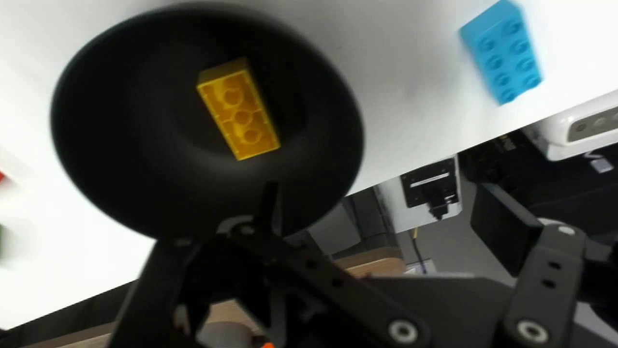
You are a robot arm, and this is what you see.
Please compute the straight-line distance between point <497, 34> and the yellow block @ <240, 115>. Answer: around 0.170 m
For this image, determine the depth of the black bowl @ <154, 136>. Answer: around 0.251 m
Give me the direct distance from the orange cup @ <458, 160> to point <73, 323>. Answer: I can't tell, because I don't see any orange cup.
